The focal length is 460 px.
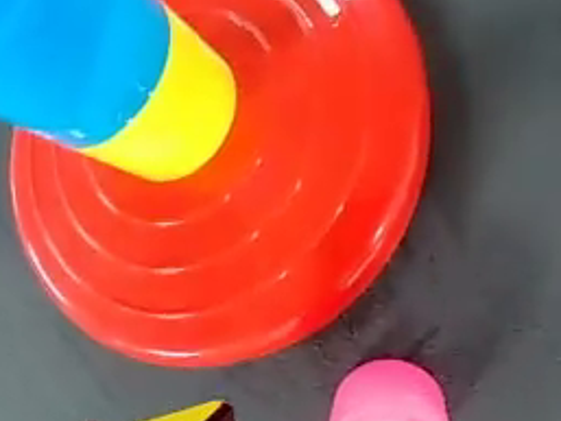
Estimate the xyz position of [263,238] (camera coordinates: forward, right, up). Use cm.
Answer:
(14.0, -0.5, -0.8)

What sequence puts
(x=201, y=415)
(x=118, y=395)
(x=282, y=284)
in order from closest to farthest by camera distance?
(x=201, y=415) → (x=282, y=284) → (x=118, y=395)

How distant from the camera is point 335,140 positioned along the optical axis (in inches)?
5.45

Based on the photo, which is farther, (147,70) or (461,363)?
(461,363)

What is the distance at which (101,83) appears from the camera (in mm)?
94

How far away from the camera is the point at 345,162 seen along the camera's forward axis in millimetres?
137

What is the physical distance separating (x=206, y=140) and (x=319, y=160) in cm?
3.5

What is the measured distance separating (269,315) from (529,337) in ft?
0.296

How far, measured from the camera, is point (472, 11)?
0.507ft

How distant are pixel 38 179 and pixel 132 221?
5.5 cm

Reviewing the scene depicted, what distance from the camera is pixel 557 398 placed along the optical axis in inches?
5.30

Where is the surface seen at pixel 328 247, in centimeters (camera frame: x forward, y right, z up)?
(13.6, 1.4, -1.1)

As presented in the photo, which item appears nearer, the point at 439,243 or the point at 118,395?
the point at 439,243

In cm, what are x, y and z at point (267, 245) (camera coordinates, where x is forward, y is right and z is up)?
(14.0, -0.4, -1.0)

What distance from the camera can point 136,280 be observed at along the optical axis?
5.97 inches

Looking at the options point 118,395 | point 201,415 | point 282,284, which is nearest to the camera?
point 201,415

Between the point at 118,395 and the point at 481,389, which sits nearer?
the point at 481,389

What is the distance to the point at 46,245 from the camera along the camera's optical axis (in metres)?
0.166

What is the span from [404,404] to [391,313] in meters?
0.047

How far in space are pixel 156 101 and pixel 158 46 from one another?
0.013 metres

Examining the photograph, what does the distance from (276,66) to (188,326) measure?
87 mm

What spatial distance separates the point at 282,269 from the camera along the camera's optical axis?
138mm

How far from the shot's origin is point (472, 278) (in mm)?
147
